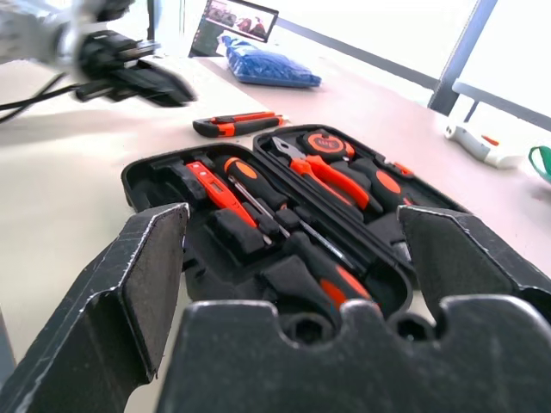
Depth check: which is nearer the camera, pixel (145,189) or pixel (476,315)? pixel (476,315)
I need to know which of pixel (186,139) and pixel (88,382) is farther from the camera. pixel (186,139)
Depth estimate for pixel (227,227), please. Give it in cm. 27.6
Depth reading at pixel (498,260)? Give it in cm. 6.2
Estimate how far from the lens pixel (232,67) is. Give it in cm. 62.1
